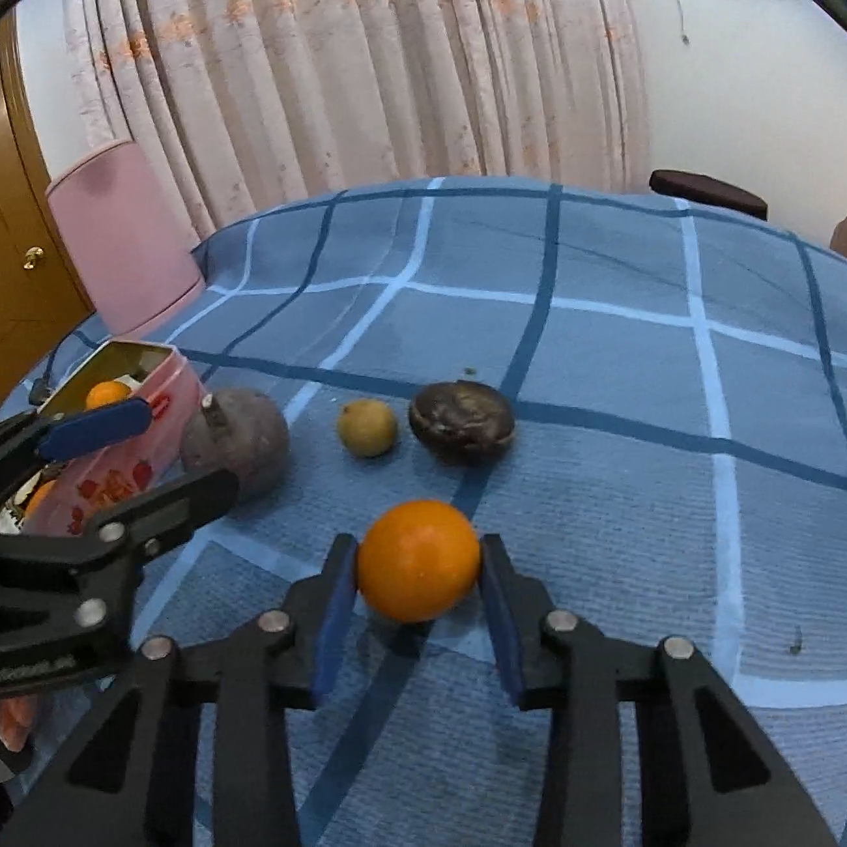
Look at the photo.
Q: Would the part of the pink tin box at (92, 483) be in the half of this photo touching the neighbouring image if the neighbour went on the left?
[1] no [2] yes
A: 2
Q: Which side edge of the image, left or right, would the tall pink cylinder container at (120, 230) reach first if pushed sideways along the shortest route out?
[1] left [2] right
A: 1
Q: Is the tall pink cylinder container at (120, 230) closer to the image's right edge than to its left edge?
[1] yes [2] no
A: 2
